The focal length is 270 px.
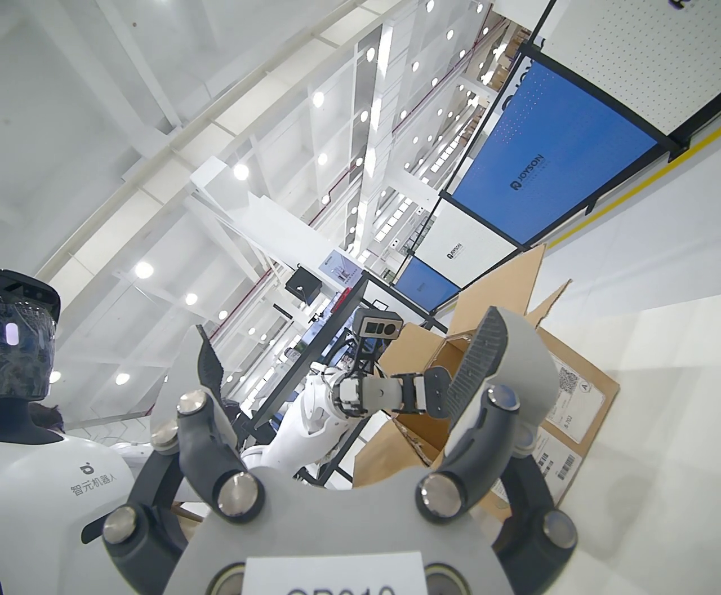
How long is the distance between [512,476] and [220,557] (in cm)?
7.6

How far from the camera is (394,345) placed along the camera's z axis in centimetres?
72.1

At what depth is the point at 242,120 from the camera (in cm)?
344.4

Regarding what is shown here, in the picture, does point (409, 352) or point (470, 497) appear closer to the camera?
point (470, 497)

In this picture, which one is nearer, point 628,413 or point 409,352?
point 628,413

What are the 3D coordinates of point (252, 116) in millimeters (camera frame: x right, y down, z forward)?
(-1280, -2501, 3443)

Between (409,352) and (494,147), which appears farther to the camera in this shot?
(494,147)

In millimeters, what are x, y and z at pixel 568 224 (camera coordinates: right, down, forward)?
(2019, -747, 2362)

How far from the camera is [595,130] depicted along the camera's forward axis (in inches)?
62.18

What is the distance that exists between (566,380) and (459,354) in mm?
296

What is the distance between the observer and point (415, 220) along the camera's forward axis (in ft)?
22.331

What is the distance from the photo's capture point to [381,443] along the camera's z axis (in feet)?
1.729

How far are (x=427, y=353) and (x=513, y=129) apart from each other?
2183 millimetres

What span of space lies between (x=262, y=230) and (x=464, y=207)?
2.862 metres

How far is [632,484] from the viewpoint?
0.262m

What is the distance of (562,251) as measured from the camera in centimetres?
211.9

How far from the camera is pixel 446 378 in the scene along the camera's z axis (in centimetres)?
31.7
